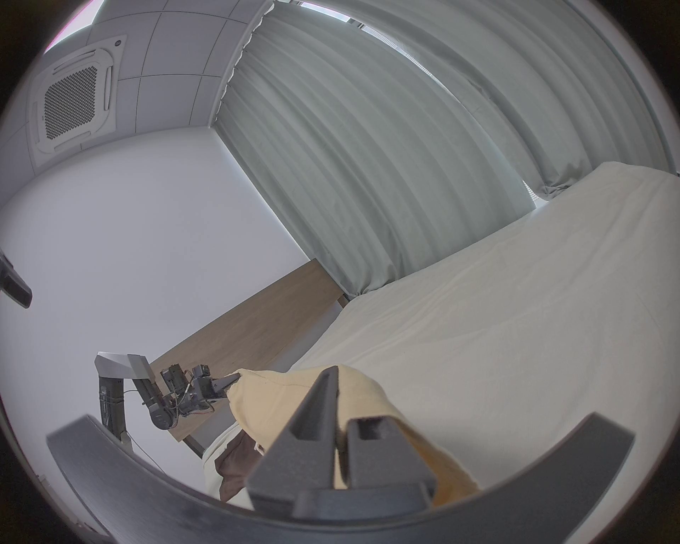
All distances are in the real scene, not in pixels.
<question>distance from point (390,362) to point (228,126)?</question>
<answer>about 2.35 m</answer>
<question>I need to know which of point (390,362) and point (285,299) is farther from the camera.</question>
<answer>point (285,299)</answer>
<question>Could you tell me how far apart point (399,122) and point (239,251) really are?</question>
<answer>about 1.33 m</answer>
